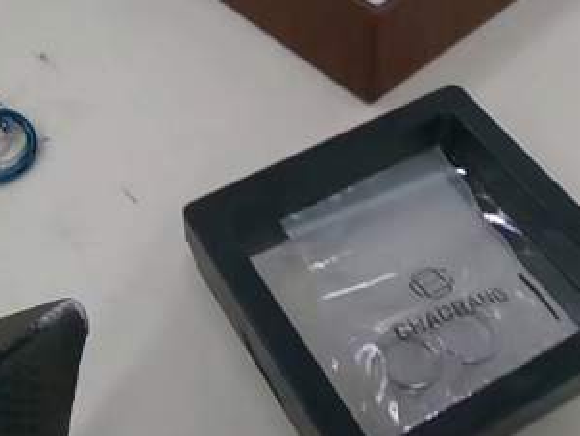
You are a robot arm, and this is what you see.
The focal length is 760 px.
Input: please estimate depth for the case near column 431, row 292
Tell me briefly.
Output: About 0.152m from the camera.
